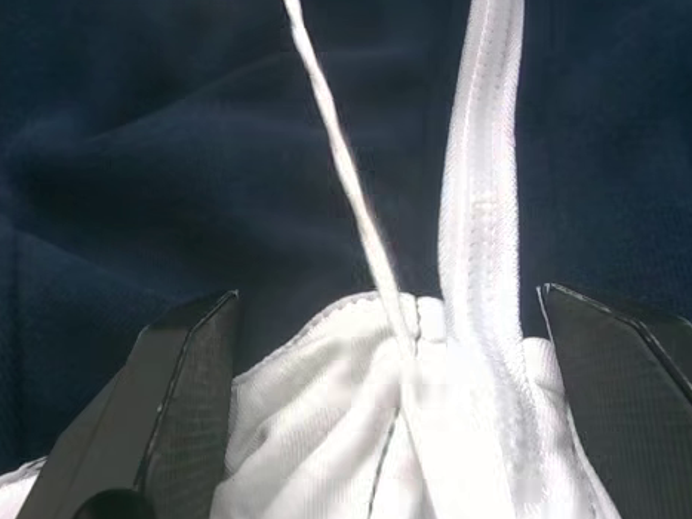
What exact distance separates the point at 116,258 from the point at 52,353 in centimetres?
2.0

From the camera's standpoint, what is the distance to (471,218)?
0.109 m

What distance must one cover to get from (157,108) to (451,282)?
0.068m

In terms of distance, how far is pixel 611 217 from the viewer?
0.366ft

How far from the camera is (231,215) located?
107 mm

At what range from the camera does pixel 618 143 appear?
119 millimetres

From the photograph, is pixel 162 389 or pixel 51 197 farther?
pixel 51 197

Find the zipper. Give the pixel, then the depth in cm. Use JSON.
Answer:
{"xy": [485, 132], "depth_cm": 11.8}

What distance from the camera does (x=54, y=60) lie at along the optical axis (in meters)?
0.121

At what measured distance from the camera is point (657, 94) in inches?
4.83

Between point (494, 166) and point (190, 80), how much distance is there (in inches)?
2.55

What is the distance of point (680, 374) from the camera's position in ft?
0.230

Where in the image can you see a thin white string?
(328, 116)

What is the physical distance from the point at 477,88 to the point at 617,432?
7.4cm

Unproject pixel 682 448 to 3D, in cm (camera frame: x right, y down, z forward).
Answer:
(3.9, 2.2, 6.8)

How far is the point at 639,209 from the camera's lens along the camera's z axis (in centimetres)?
11.2

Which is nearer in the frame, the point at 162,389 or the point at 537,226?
the point at 162,389

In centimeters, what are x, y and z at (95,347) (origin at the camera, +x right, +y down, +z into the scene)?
(-3.9, 1.4, 8.9)
